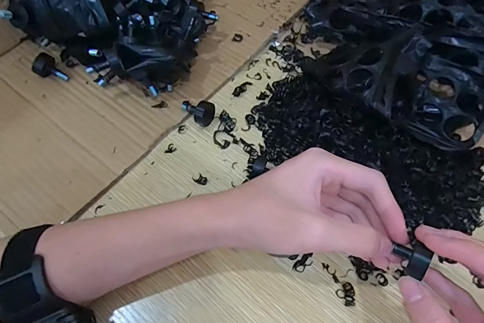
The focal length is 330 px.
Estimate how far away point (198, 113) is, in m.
0.330
